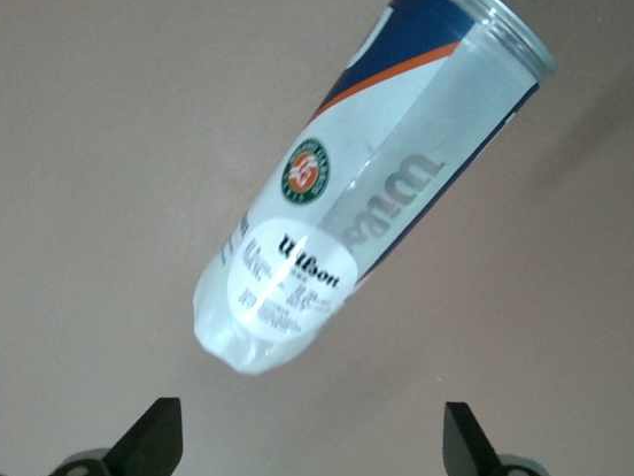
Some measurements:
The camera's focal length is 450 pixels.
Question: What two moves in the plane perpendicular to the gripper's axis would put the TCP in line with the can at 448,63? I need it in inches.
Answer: 2.0 inches right; 5.3 inches up.

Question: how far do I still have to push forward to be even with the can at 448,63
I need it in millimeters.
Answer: Approx. 14 millimeters.

